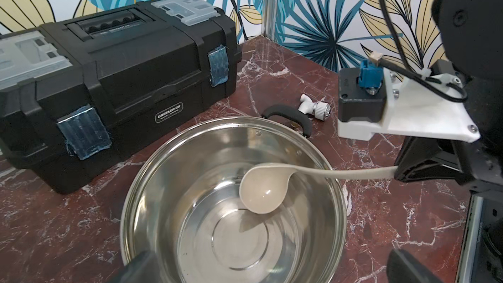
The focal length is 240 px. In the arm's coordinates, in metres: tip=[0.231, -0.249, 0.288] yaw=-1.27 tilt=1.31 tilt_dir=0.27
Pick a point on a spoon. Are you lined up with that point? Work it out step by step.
Spoon: pixel (262, 194)
Where the gripper would land if lowered straight down: below the picture
Gap right in the picture ≈ 0.011 m
Gap up in the picture ≈ 0.179 m
Picture right, in the arm's axes = (cos(yaw), sin(yaw)) = (cos(-1.27), sin(-1.27)) = (0.296, -0.955)
Picture up, in the arm's axes = (-sin(yaw), cos(yaw)) = (0.955, 0.296)
Move = gap right · picture right + gap up · picture up = 0.011 · (0.296, -0.955) + 0.179 · (0.955, 0.296) = (0.174, 0.042) m
Goal = tip + move = (0.231, -0.249) + (0.174, 0.042) = (0.405, -0.207) m
Distance to move = √(0.174² + 0.042²) = 0.179 m
Lined up (within 0.02 m)? 0.179 ≥ 0.02, so no
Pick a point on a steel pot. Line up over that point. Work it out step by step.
Steel pot: pixel (159, 207)
Where the gripper would land if lowered straight down: below the picture
Gap right in the picture ≈ -0.127 m
Gap up in the picture ≈ 0.133 m
Picture right, in the arm's axes = (cos(yaw), sin(yaw)) = (cos(-1.27), sin(-1.27)) = (0.296, -0.955)
Picture up, in the arm's axes = (-sin(yaw), cos(yaw)) = (0.955, 0.296)
Move = gap right · picture right + gap up · picture up = -0.127 · (0.296, -0.955) + 0.133 · (0.955, 0.296) = (0.089, 0.161) m
Goal = tip + move = (0.231, -0.249) + (0.089, 0.161) = (0.320, -0.088) m
Distance to move = √(0.089² + 0.161²) = 0.184 m
Lined up already (within 0.02 m)? 0.184 ≥ 0.02, so no
